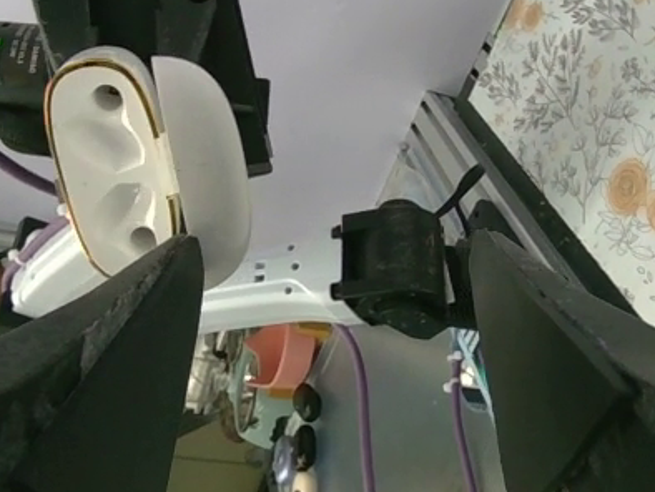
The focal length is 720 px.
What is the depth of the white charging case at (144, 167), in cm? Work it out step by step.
Physical size ≈ 4.2 cm
Opposite edges: (58, 183), (241, 151)
Apparent size = sqrt((241 - 58)^2 + (183 - 151)^2) = 186 px
Distance = focal length * physical size / apparent size = 720 * 4.2 / 186 = 16.3 cm
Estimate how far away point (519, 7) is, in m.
0.68
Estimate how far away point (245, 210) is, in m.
0.15
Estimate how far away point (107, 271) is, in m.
0.16
